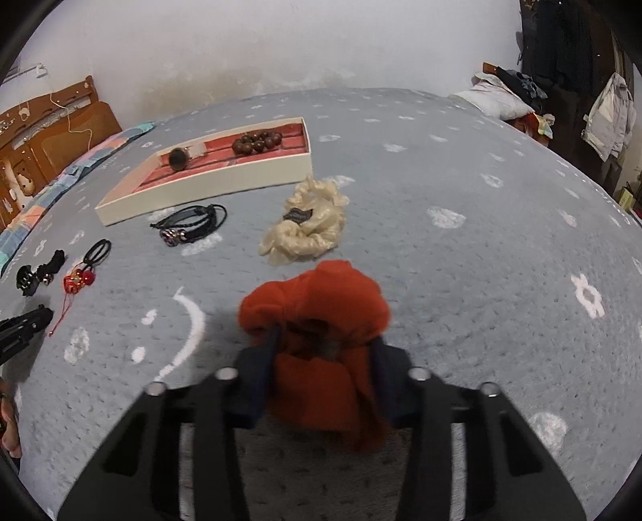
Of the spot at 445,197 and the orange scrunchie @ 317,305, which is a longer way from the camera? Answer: The spot at 445,197
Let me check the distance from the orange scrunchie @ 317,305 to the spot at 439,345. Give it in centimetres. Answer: 7.6 centimetres
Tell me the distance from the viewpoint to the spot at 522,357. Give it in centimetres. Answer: 10.2 centimetres
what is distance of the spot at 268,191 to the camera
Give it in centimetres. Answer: 26.4 centimetres
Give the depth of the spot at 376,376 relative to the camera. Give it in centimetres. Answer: 8.0 centimetres
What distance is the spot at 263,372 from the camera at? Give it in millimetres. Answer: 78 millimetres
